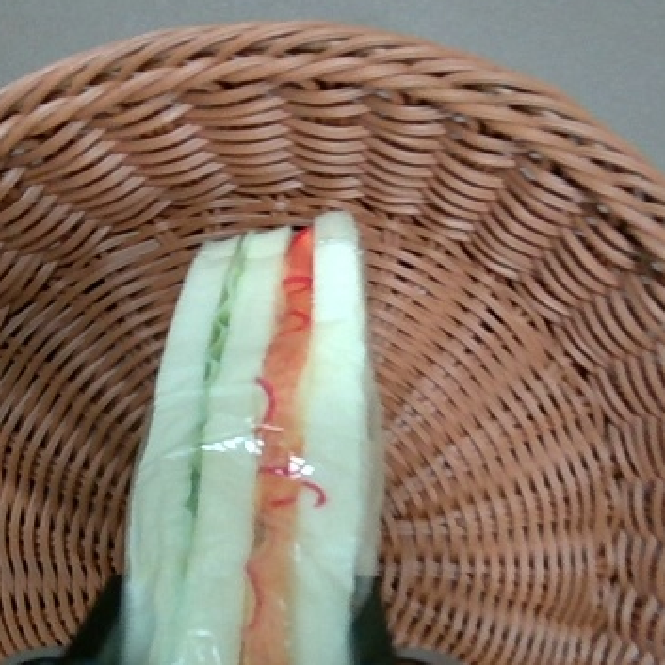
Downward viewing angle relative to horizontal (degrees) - 85 deg
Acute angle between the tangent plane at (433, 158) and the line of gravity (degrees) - 27 deg
